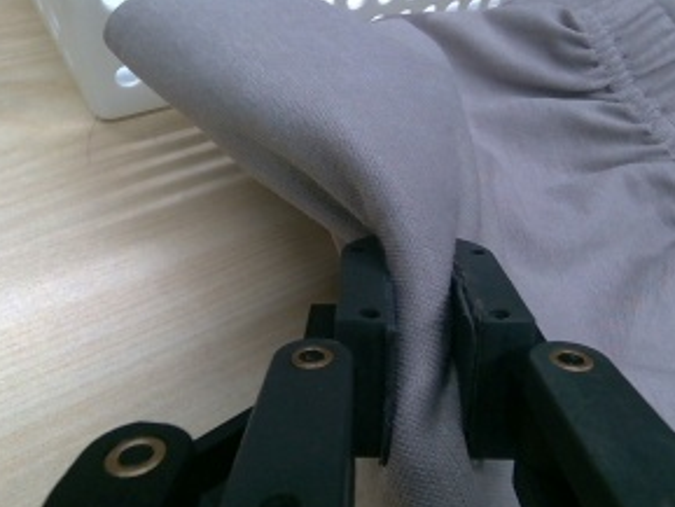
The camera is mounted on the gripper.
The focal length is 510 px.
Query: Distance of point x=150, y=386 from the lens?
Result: 15.3 cm
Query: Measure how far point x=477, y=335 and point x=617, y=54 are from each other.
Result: 14.6 cm
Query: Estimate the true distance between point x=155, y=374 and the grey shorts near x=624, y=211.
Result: 16.0 cm
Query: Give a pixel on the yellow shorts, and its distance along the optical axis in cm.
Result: not in the image
